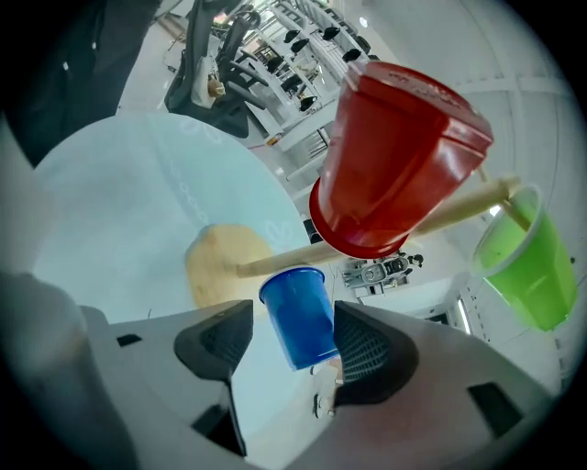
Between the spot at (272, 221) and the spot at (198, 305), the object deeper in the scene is the spot at (272, 221).
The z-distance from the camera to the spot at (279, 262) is sixteen centimetres.
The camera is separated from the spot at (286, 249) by thirty-five centimetres.
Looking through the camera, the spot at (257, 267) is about eighteen centimetres away.
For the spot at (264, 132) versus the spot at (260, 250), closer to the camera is the spot at (260, 250).
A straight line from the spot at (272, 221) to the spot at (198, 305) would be twenty-four centimetres long.
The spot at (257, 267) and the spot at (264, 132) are two hundred sixty-five centimetres apart.
